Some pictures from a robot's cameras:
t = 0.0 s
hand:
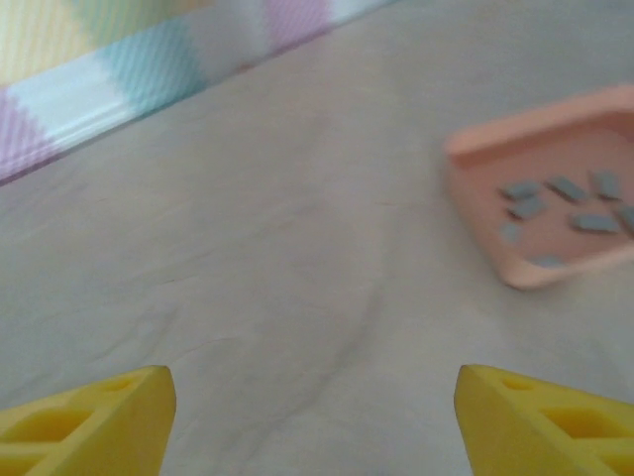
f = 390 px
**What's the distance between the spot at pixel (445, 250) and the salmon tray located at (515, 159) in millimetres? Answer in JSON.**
{"estimate_mm": 114}

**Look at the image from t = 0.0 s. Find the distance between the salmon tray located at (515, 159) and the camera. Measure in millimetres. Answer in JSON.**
{"estimate_mm": 336}

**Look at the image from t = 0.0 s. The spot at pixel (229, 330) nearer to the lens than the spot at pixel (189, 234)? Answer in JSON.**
{"estimate": true}

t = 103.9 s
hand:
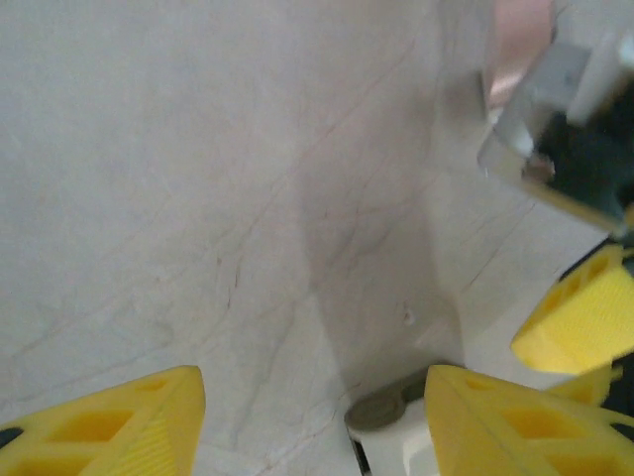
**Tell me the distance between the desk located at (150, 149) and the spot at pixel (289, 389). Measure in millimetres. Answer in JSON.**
{"estimate_mm": 115}

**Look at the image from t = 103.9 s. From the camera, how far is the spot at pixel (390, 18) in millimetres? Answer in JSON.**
{"estimate_mm": 183}

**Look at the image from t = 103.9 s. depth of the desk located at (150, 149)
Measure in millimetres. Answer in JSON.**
{"estimate_mm": 157}

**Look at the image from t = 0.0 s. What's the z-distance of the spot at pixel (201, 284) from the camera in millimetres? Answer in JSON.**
{"estimate_mm": 308}

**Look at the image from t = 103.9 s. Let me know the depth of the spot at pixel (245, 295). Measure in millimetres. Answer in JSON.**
{"estimate_mm": 163}

